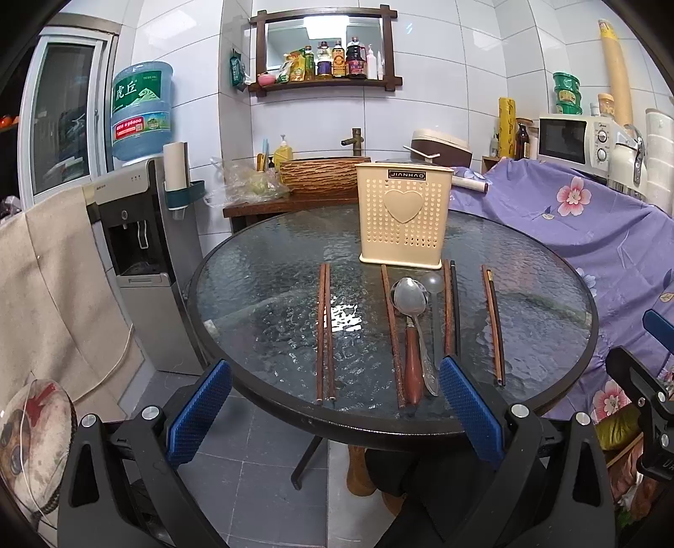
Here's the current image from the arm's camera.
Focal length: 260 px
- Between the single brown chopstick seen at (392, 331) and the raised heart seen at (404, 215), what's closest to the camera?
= single brown chopstick
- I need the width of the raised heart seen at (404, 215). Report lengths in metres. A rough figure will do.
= 0.06
